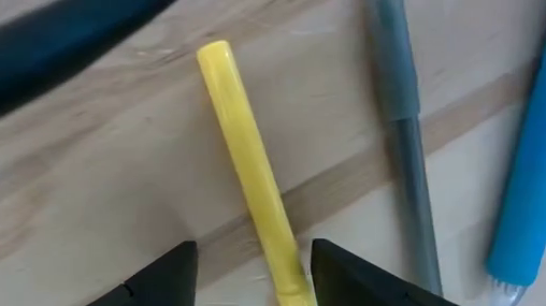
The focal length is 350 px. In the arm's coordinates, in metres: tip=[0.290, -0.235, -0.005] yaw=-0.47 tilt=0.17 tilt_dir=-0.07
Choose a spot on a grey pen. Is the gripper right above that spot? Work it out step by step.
Grey pen: at (404, 129)
Spot straight below the gripper: (253, 253)
Gap right in the image ≈ 0.046 m
Gap up in the image ≈ 0.039 m
Image right, in the arm's axes = (cos(yaw), sin(yaw)) = (cos(-0.47), sin(-0.47)) = (0.892, -0.453)
Image up, in the arm's axes = (-sin(yaw), cos(yaw)) = (0.453, 0.892)
Move = gap right * image right + gap up * image up = 0.046 * (0.892, -0.453) + 0.039 * (0.453, 0.892) = (0.059, 0.014) m
New position = tip + move = (0.290, -0.235) + (0.059, 0.014) = (0.349, -0.221) m
Distance to move = sqrt(0.059^2 + 0.014^2) = 0.061 m
Lined up (within 0.02 m)? 0.061 >= 0.02, so no
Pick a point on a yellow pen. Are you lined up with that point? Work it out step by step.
Yellow pen: at (248, 172)
Spot straight below the gripper: (253, 253)
Gap right in the image ≈ -0.003 m
Gap up in the image ≈ 0.028 m
Image right, in the arm's axes = (cos(yaw), sin(yaw)) = (cos(-0.47), sin(-0.47)) = (0.892, -0.453)
Image up, in the arm's axes = (-sin(yaw), cos(yaw)) = (0.453, 0.892)
Move = gap right * image right + gap up * image up = -0.003 * (0.892, -0.453) + 0.028 * (0.453, 0.892) = (0.010, 0.026) m
New position = tip + move = (0.290, -0.235) + (0.010, 0.026) = (0.300, -0.209) m
Distance to move = sqrt(0.010^2 + 0.026^2) = 0.028 m
Lined up (within 0.02 m)? 0.028 >= 0.02, so no
